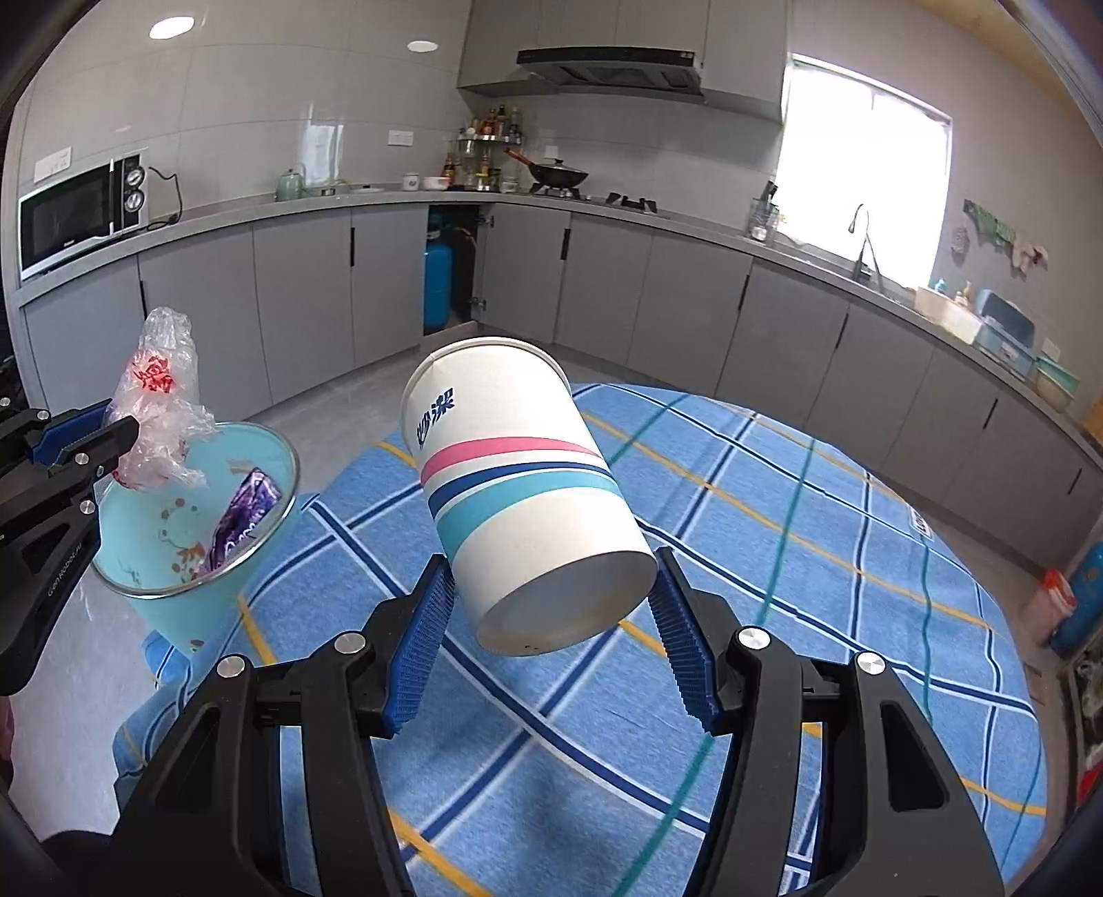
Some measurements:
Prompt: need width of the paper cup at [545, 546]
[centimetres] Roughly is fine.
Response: 5 cm

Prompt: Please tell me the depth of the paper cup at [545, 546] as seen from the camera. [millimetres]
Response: 93 mm

